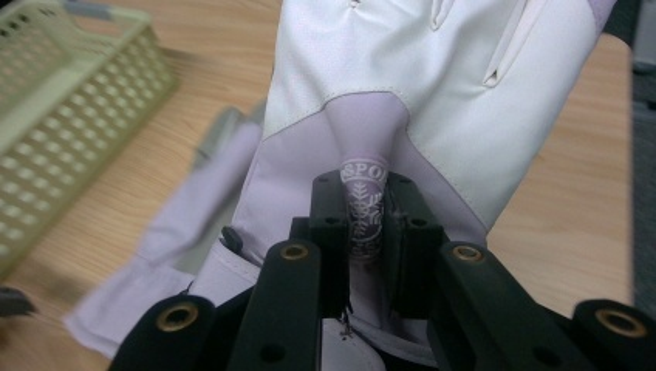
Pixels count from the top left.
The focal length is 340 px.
How far into the scene is point column 201, row 104, counting from the camera?
(1) 0.380 metres (2) 0.794 metres
1
How far into the scene is the basket at column 70, row 99, counting from the camera?
(1) 0.114 metres (2) 0.292 metres (3) 0.183 metres
2
How far into the scene is point column 565, row 246, counting from the camera?
(1) 0.243 metres (2) 0.130 metres
1
How far into the scene is point column 45, row 186, counting from the camera?
(1) 0.146 metres (2) 0.072 metres (3) 0.295 metres
3
How far into the scene is point column 452, row 61, counting from the camera?
(1) 0.180 metres (2) 0.110 metres
2
